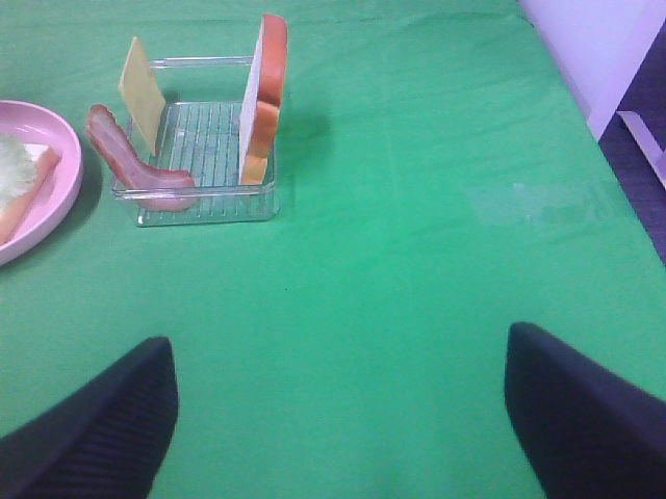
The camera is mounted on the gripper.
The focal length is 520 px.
how far away is the spot at 13,79 from the camera in this shot
Roughly is fine. Tell me briefly.
Answer: 58 cm or so.
depth of the spot at 655,310
Roughly is fine. Tell me briefly.
Answer: Depth: 41 cm.
Tell me the distance between the camera and the spot at 561,102. Roughly is fine. Tell me briefly.
Answer: 57 cm.
